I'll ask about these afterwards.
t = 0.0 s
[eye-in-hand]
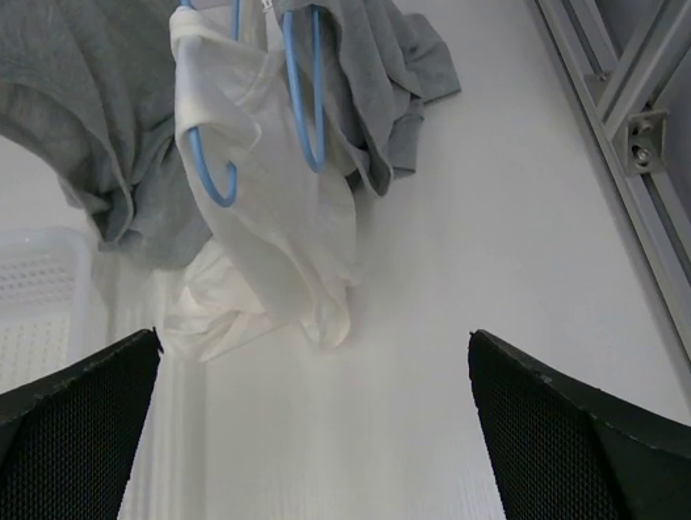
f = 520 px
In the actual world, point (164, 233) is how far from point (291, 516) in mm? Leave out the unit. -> 276
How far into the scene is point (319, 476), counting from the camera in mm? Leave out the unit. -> 431
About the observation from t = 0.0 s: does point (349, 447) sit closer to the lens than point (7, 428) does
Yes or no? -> No.
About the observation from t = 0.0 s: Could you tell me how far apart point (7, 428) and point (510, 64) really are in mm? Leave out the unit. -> 620
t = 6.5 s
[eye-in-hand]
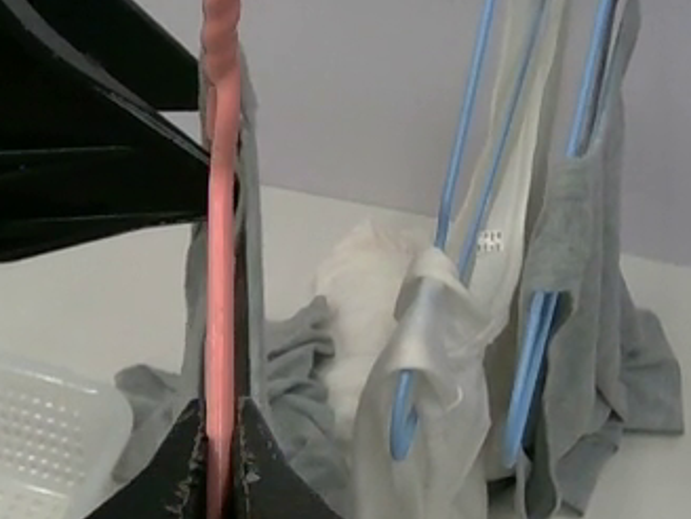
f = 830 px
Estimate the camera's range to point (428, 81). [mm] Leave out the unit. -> 765
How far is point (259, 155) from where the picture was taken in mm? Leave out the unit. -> 871
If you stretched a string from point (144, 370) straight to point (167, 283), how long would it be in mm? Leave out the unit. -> 121
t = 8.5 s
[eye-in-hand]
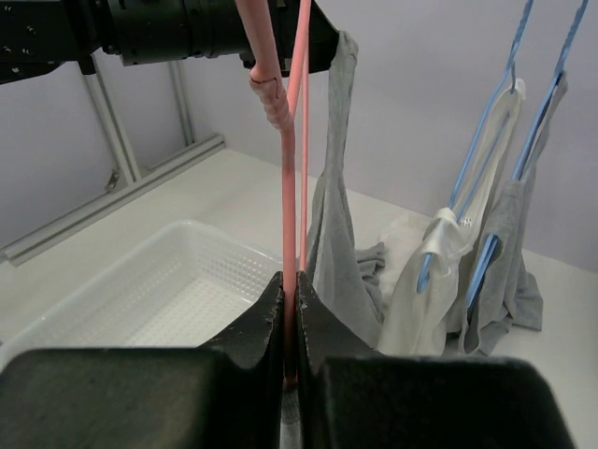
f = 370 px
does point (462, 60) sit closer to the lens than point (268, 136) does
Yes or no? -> Yes.
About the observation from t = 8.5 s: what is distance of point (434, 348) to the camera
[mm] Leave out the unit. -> 365
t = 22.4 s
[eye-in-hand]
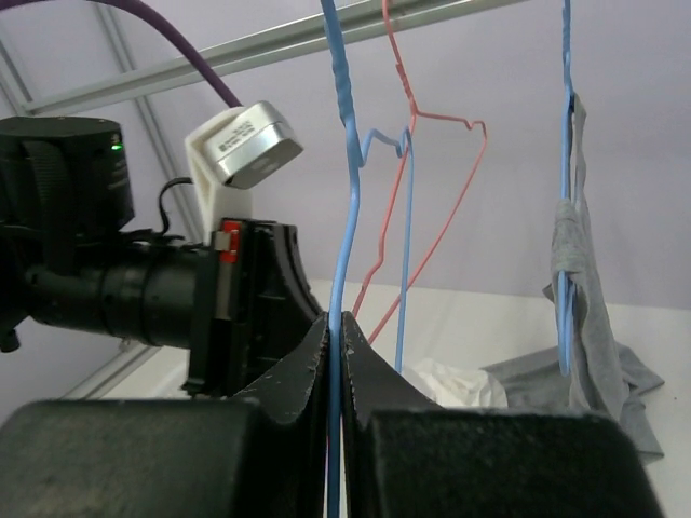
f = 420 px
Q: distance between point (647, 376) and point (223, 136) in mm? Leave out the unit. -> 611
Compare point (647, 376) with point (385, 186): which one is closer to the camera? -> point (647, 376)
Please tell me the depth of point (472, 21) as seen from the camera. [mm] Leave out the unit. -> 599
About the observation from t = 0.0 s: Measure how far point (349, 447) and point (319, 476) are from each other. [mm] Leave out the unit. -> 35
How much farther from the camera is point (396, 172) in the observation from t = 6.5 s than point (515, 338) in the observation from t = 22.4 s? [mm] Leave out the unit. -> 148
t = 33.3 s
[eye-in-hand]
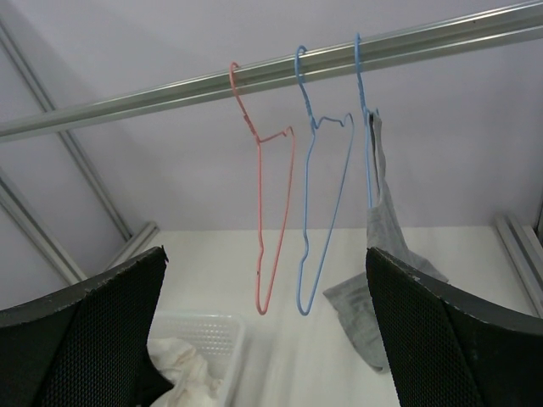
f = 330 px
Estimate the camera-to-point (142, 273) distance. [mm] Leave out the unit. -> 121
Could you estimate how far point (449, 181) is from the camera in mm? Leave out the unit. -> 741
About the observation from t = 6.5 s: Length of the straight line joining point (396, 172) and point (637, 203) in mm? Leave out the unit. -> 221
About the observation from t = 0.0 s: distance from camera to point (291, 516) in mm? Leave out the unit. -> 420
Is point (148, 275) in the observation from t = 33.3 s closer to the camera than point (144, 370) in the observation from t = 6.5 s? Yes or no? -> Yes.
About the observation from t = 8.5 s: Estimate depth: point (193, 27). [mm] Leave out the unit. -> 257
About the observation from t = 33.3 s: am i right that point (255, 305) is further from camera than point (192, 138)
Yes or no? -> No.
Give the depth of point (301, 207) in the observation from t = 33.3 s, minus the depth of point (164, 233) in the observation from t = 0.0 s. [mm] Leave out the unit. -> 420
